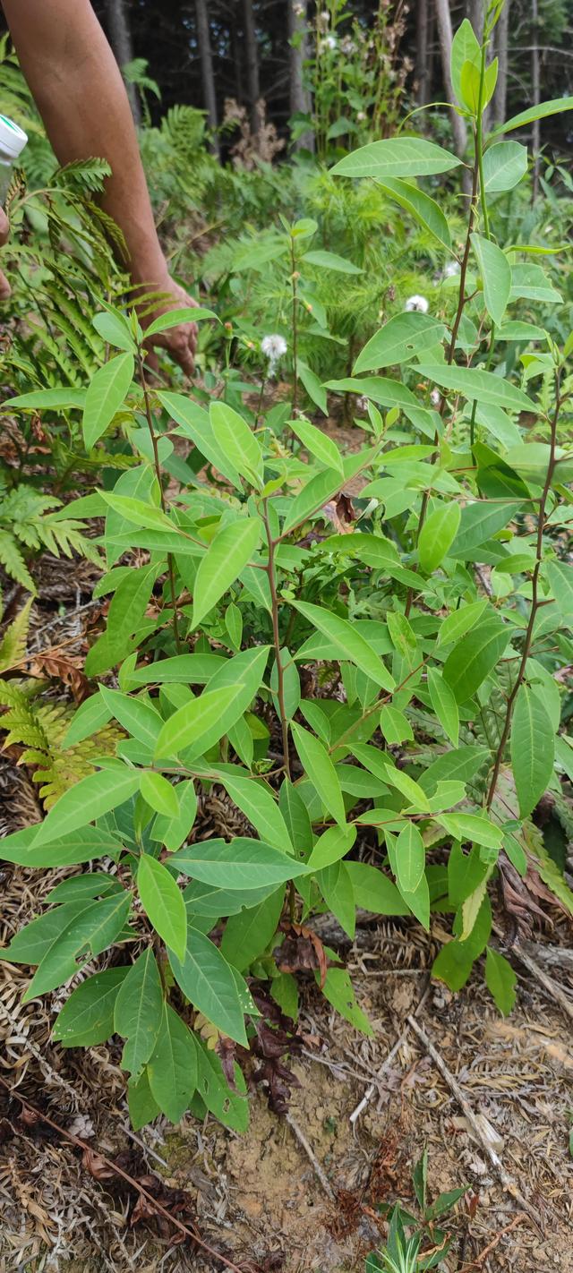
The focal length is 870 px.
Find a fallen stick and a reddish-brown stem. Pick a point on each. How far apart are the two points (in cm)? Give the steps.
Fallen stick: pixel (476, 1125), depth ≈ 80.1 cm
Reddish-brown stem: pixel (533, 610), depth ≈ 67.6 cm
Difference in the image plane ≈ 47.4 cm
Depth difference = 80.1 - 67.6 = 12.5 cm
Straight-line distance = sqrt(difference in the image plane^2 + depth difference^2) = sqrt(47.4^2 + 12.5^2) = 49.0 cm
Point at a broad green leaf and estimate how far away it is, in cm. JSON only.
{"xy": [237, 863], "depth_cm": 57.5}
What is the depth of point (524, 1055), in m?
0.849
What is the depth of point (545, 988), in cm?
89.3
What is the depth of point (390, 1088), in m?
0.813
